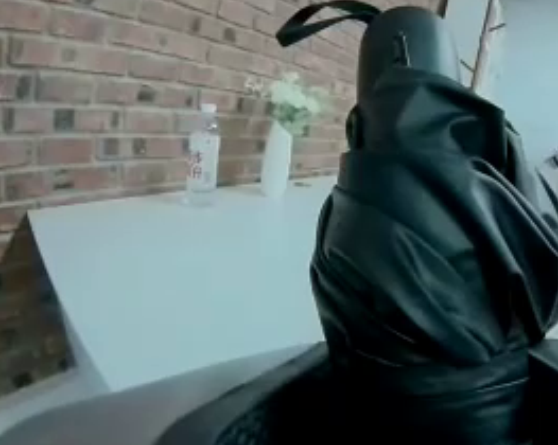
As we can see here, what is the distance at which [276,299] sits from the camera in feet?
1.481

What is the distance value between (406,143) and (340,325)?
0.195ft

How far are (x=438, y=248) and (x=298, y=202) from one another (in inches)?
31.80

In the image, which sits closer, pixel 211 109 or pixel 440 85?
pixel 440 85

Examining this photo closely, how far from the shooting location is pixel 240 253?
1.893 ft

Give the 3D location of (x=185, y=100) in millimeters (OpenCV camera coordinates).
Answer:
(-234, -280, 781)

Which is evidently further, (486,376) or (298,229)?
(298,229)

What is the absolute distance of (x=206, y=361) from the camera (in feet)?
1.111

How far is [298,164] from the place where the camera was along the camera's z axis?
1141 millimetres

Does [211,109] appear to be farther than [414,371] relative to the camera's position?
Yes

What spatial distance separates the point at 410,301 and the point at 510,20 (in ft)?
10.549

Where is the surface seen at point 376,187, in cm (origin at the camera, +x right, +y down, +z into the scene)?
(2.7, -1.0, 9.0)

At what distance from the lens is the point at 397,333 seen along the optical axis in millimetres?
83

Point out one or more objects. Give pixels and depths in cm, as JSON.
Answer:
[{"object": "umbrella", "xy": [433, 263], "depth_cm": 7.9}]

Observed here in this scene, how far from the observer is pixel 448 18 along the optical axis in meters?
1.416

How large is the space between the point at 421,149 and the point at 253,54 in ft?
2.914

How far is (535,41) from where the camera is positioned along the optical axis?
186.8 centimetres

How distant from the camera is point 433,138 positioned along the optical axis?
83 mm
